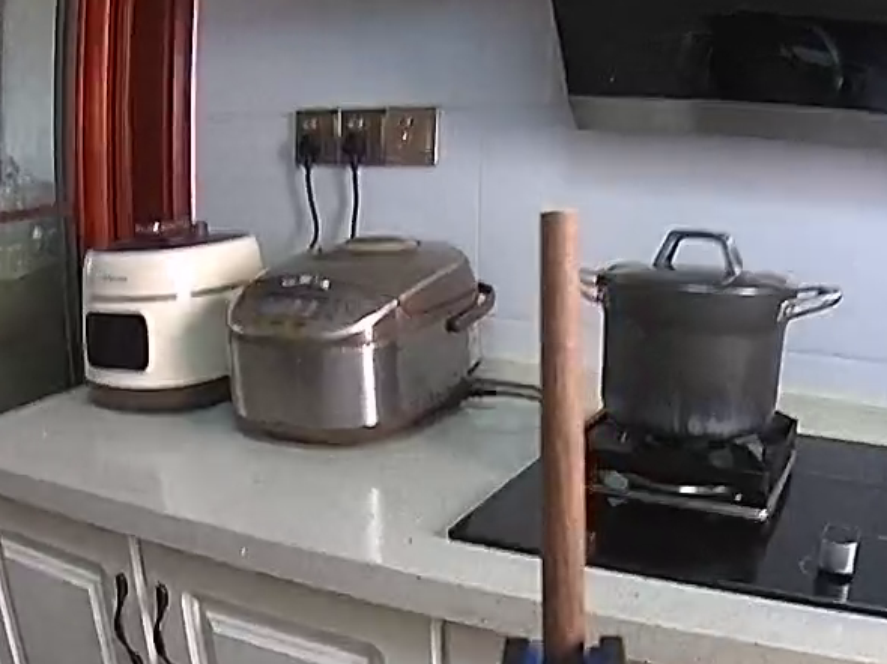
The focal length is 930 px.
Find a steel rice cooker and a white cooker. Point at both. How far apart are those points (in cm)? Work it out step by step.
Steel rice cooker: at (355, 341), depth: about 103.3 cm
White cooker: at (157, 322), depth: about 112.8 cm
Gap in the image plane: about 29.9 cm
Depth gap = 112.8 - 103.3 = 9.5 cm
Straight-line distance = sqrt(gap in the image plane^2 + depth gap^2) = sqrt(29.9^2 + 9.5^2) = 31.4 cm
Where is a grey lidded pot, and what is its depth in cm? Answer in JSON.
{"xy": [693, 352], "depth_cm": 89.4}
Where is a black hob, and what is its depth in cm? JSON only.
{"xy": [886, 540], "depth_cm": 86.3}
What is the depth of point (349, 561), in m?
0.811
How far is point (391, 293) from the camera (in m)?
1.059
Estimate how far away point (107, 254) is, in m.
1.128
